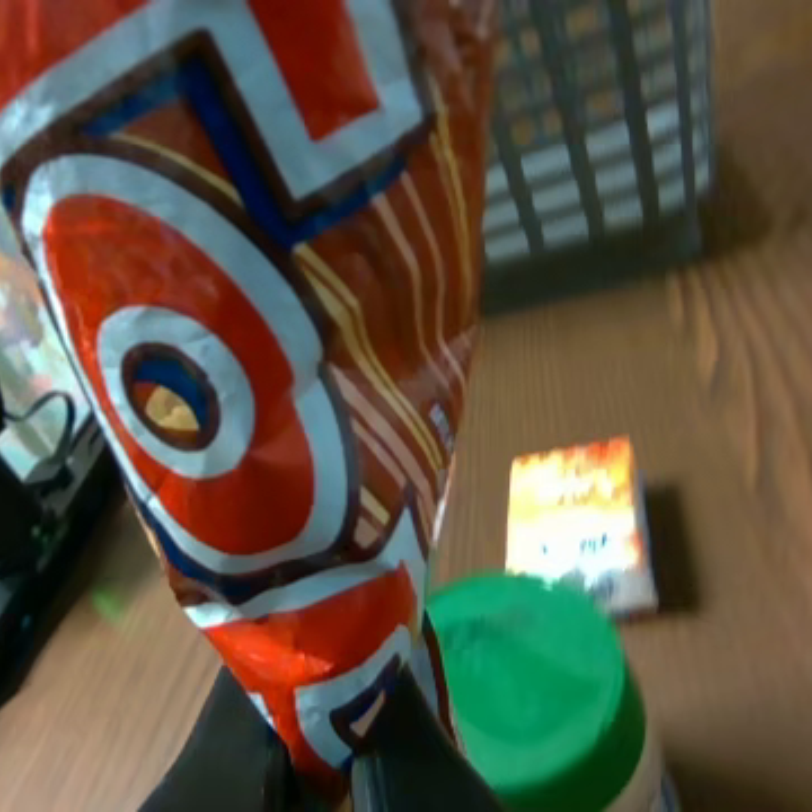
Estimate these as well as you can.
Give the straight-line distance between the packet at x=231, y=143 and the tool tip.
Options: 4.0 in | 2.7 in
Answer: 2.7 in
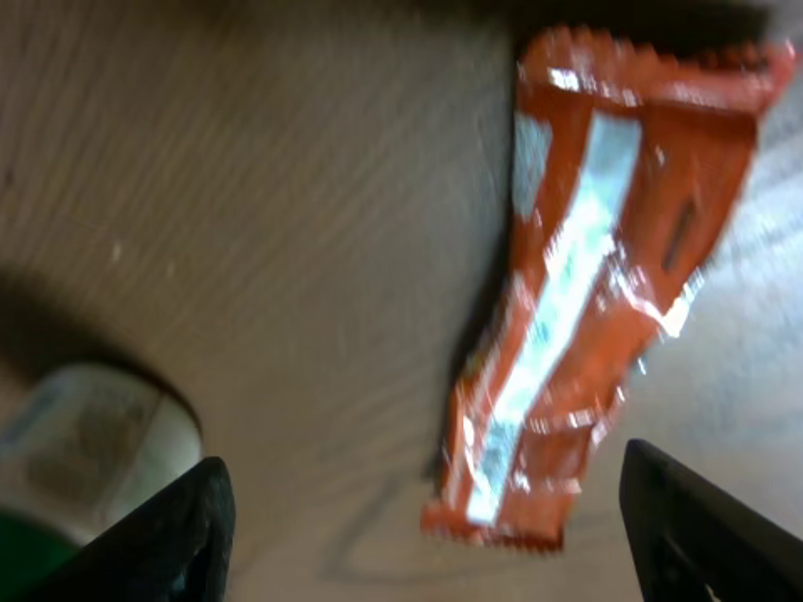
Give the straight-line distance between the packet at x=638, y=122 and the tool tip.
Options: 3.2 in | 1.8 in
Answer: 3.2 in
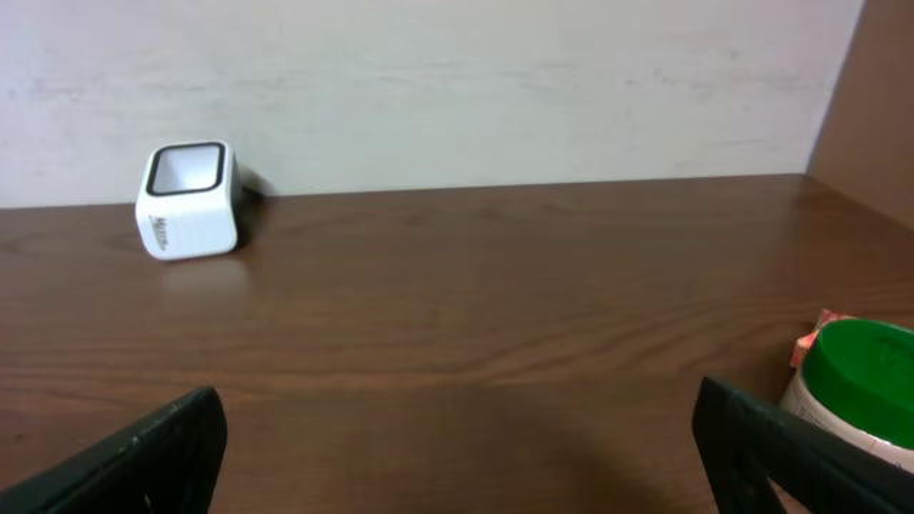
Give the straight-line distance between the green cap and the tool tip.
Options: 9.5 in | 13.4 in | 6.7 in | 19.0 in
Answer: 9.5 in
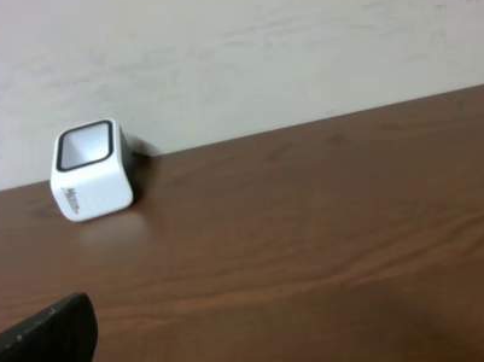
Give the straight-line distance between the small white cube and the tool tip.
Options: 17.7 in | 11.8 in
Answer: 17.7 in
